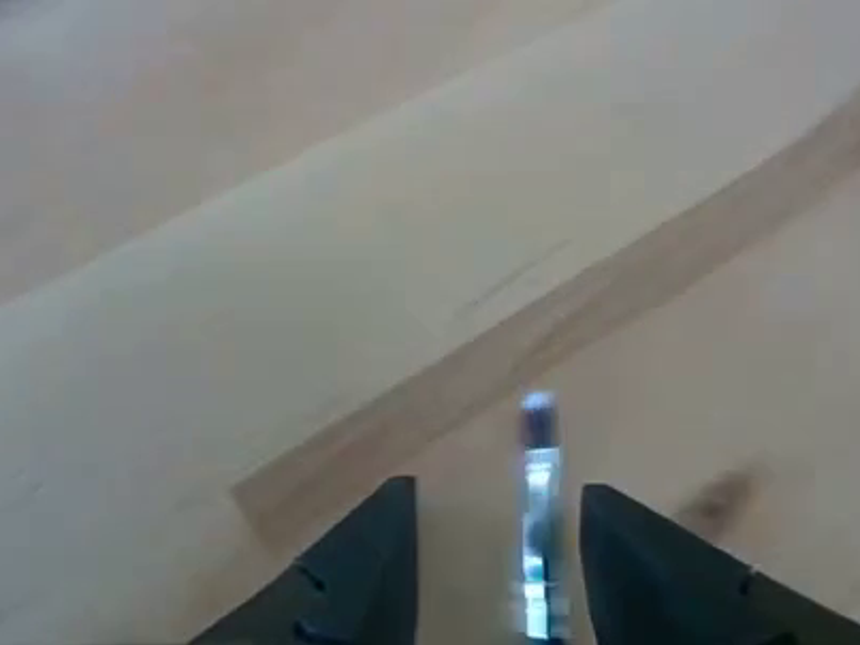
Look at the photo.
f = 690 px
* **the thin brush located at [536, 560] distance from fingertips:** 1.1 centimetres.
